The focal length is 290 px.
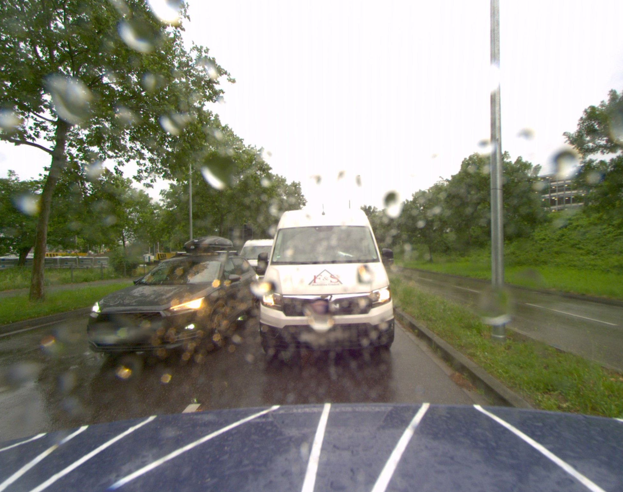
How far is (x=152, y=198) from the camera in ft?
155

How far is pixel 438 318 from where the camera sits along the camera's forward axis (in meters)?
5.71

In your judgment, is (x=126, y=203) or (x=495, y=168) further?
(x=126, y=203)

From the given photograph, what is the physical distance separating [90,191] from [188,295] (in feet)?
39.2

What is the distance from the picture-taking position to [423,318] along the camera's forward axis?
6.14m

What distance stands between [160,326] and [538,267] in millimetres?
25495

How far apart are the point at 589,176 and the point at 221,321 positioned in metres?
15.0

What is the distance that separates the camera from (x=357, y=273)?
446 cm

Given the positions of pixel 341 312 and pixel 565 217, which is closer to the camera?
pixel 341 312

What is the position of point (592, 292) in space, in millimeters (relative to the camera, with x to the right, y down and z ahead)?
(10906, 1814, 10616)

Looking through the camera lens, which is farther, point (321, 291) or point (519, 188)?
point (519, 188)

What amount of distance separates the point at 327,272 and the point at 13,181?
32.0 meters

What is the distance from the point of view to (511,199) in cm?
2126

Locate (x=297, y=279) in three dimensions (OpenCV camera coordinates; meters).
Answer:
(-0.20, 0.51, 4.31)

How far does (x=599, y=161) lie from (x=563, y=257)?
1305 centimetres

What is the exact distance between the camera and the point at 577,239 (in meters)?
23.2

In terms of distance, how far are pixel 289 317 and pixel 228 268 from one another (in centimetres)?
304

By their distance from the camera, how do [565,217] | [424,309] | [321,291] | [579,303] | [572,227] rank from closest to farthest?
[321,291]
[424,309]
[579,303]
[572,227]
[565,217]

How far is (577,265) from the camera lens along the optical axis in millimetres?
17764

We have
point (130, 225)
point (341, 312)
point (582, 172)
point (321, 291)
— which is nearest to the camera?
point (341, 312)

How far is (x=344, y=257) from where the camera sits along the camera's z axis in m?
5.77

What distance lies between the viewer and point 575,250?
22032mm

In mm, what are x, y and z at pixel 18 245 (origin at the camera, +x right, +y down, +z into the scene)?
(-22368, 53, 23697)
